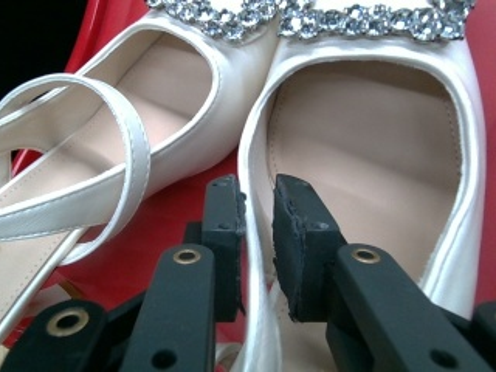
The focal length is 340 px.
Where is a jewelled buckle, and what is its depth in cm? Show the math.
Pixel: (433, 24)
Endpoints: (281, 20), (465, 20)
Apparent size = 465 - 281 = 184 px
Actual size ≈ 5.1 cm
Depth = focal length * actual size / apparent size = 340 * 5.1 / 184 = 9.4 cm
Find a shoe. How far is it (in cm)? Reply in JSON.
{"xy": [186, 68], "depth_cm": 15.7}
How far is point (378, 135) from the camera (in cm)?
13.1
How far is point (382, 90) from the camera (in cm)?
12.6
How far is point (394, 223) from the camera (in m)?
0.124
